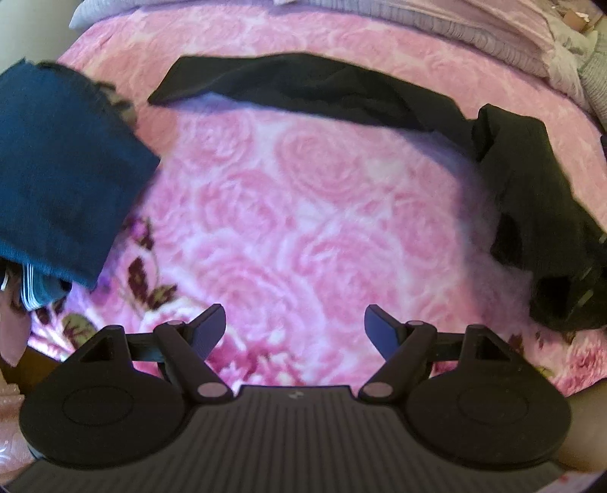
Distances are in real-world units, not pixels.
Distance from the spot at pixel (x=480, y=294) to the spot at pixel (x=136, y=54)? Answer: around 755 mm
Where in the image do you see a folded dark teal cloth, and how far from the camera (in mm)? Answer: (x=60, y=178), 204 mm
